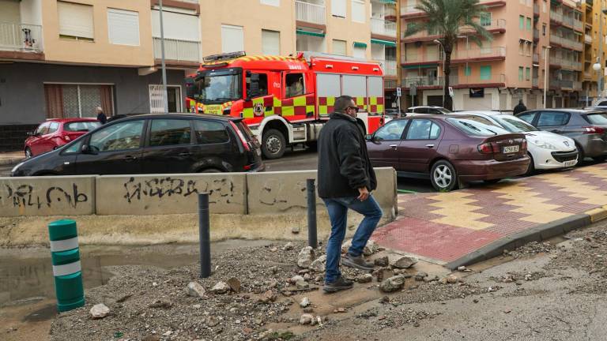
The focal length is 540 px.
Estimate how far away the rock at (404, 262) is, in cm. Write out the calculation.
Edge pixels: (392, 262), (417, 262)
Real size: about 25.4 cm
Apparent size = 417 - 392 = 25 px
Distance = focal length * real size / apparent size = 540 * 25.4 / 25 = 548.6 cm
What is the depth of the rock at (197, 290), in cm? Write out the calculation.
Edge pixels: (186, 290), (205, 290)
Real size: about 17.5 cm
Apparent size = 205 - 186 = 19 px
Distance = focal length * real size / apparent size = 540 * 17.5 / 19 = 497.4 cm
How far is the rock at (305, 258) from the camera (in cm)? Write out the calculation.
Edge pixels: (306, 246), (305, 268)
Real size: about 24.4 cm
Apparent size = sqrt((306 - 305)^2 + (268 - 246)^2) = 22 px
Distance = focal length * real size / apparent size = 540 * 24.4 / 22 = 598.9 cm
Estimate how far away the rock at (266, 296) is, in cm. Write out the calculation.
Edge pixels: (257, 300), (275, 293)
Real size: about 17.3 cm
Apparent size = sqrt((275 - 257)^2 + (300 - 293)^2) = 19 px
Distance = focal length * real size / apparent size = 540 * 17.3 / 19 = 491.7 cm
